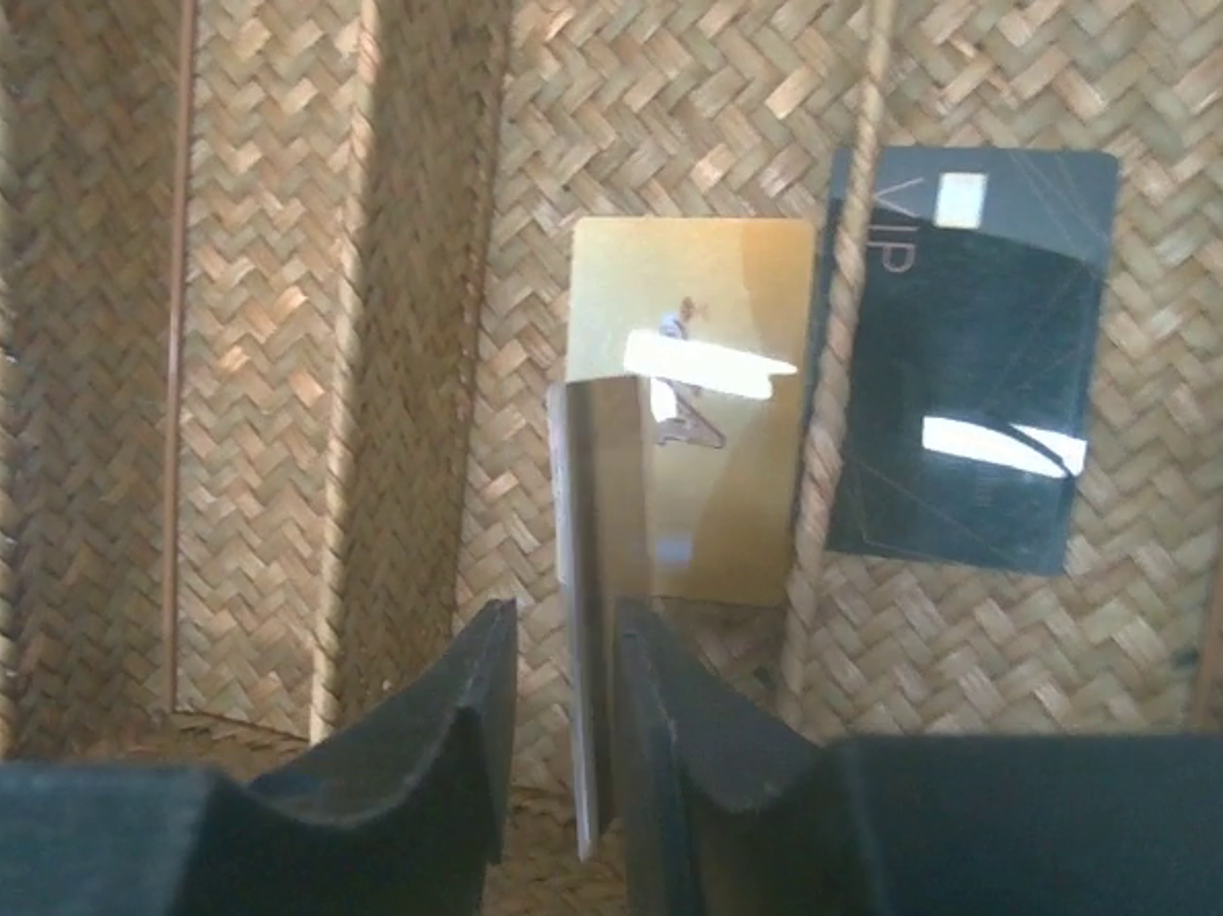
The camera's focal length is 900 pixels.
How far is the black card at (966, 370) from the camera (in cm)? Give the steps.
Actual span ≈ 8.6 cm
Endpoints: (943, 563), (993, 148)
Span in pixels = sqrt((993 - 943)^2 + (563 - 148)^2) = 418 px
Depth = focal length * actual span / span in pixels = 900 * 8.6 / 418 = 18.5 cm
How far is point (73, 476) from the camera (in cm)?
20.7
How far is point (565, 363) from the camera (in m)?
0.210
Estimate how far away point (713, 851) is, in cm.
7.0
